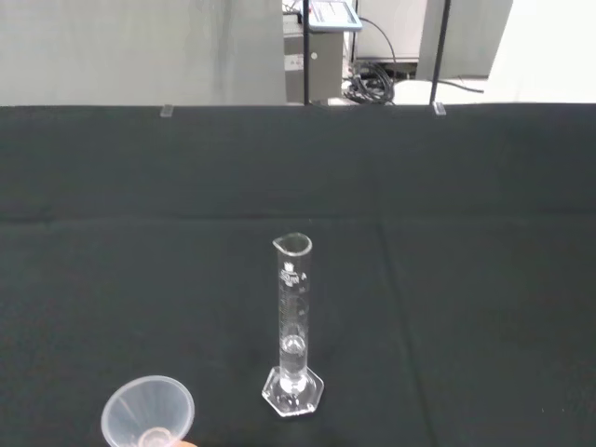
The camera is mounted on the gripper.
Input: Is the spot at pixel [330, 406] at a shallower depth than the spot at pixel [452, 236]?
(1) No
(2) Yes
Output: (2)
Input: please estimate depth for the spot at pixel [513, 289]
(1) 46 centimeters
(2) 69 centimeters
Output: (2)
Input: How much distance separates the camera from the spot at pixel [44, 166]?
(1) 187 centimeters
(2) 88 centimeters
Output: (2)
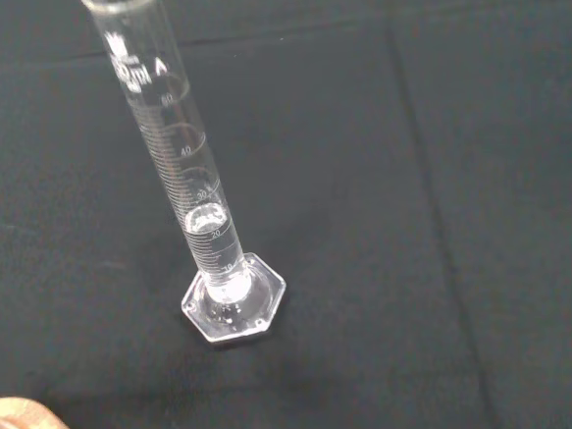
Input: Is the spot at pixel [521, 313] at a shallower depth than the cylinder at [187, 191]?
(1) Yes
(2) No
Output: (2)
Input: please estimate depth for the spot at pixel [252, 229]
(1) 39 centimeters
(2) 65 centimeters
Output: (1)
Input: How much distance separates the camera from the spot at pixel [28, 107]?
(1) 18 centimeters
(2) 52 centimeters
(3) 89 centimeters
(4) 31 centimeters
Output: (2)
